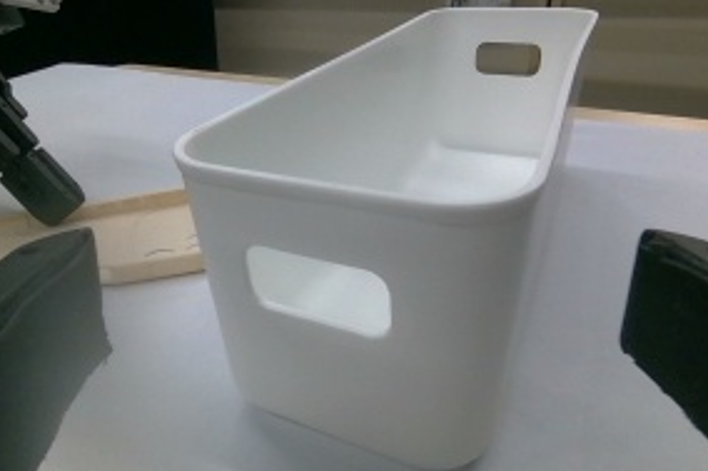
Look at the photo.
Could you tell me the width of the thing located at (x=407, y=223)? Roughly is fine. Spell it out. Four inches
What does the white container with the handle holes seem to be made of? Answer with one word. Plastic
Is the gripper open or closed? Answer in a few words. It is open.
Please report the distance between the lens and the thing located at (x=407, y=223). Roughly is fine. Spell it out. Five inches
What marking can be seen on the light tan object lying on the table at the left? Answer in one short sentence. It has a few short, thin, dark curved marks on it.
